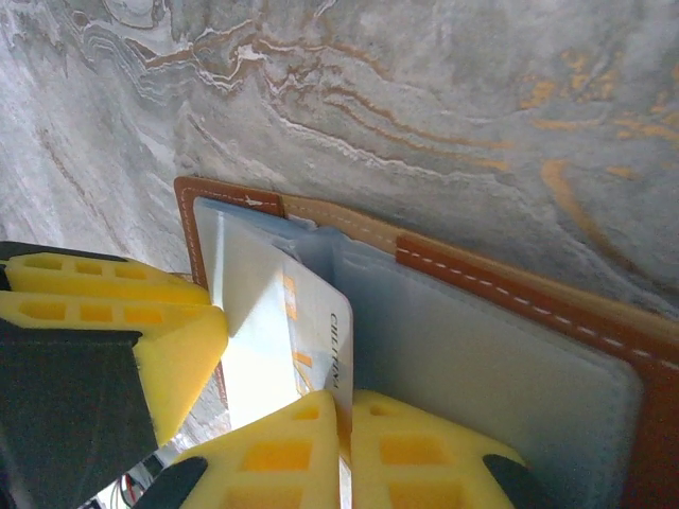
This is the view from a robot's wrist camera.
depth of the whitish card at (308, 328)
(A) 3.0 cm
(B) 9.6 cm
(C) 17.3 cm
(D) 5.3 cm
B
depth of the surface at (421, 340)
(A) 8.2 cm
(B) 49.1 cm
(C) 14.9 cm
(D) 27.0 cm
A
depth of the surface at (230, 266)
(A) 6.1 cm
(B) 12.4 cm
B
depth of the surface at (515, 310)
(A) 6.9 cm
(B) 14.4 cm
A
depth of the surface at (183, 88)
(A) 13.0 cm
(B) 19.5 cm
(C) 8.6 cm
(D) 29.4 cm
A
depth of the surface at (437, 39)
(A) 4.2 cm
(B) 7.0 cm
B
